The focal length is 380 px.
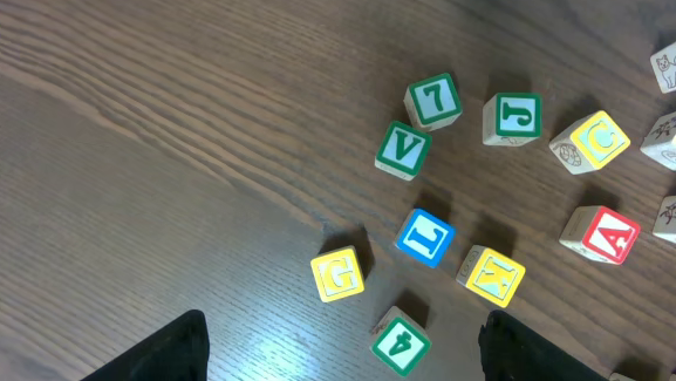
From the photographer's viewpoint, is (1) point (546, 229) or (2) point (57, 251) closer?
(1) point (546, 229)

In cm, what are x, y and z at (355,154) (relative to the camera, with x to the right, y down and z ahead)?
(1.3, -2.8, 29.0)

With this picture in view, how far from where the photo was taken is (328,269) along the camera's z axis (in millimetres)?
255

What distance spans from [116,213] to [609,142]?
0.361m

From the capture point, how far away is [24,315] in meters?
0.298

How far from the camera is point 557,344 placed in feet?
0.882

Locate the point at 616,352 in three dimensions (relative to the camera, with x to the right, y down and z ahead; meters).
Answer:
(0.200, 0.116, 0.266)

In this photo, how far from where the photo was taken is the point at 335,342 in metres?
0.280

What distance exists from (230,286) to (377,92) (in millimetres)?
186

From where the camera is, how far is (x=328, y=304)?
28.3cm

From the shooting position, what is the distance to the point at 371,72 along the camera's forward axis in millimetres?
295

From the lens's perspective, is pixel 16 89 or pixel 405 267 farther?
pixel 16 89

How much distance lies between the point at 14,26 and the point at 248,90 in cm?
20.9

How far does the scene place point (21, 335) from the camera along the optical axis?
297 millimetres

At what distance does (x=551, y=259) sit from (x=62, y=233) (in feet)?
1.235

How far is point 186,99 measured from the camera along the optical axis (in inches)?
11.93

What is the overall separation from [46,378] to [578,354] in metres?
0.403

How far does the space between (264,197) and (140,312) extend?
0.132 m

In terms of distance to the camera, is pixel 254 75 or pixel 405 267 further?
pixel 254 75

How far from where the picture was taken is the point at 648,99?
0.913 feet

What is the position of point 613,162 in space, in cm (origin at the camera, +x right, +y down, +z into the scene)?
(20.3, -2.1, 27.6)
